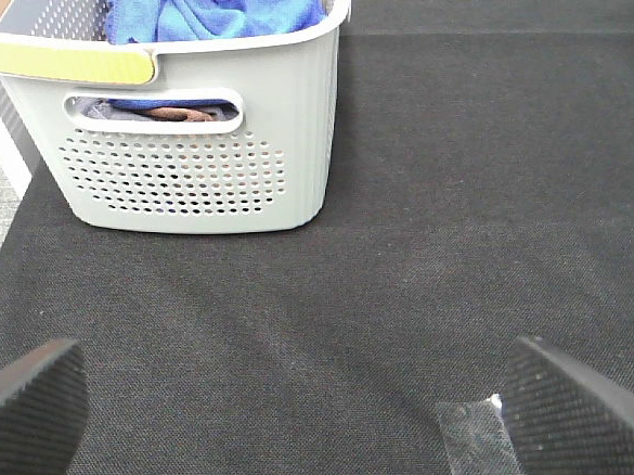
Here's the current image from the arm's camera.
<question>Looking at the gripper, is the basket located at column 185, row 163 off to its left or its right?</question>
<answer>left</answer>
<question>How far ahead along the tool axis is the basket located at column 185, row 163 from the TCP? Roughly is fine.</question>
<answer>29 cm</answer>
